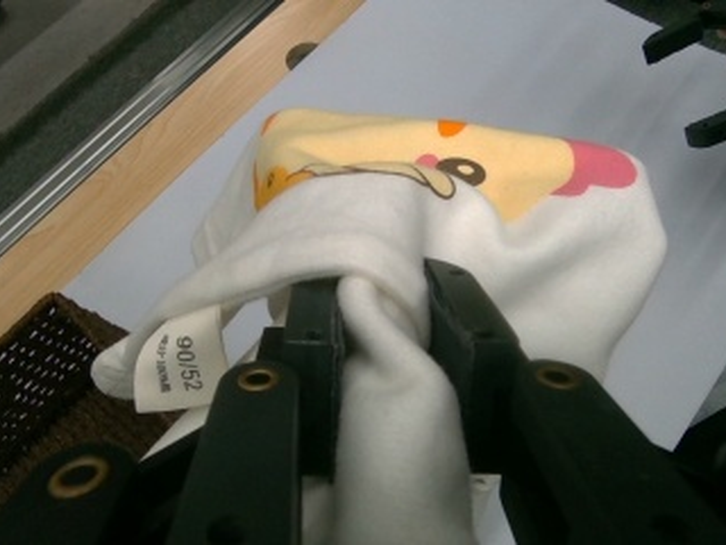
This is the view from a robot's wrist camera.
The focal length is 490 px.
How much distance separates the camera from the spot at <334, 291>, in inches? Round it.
4
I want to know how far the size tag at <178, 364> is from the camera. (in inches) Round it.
5
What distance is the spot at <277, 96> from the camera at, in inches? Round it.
21
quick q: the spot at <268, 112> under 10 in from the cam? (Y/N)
N
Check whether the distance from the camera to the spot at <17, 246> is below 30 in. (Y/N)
Y
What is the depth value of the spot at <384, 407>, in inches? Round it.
3
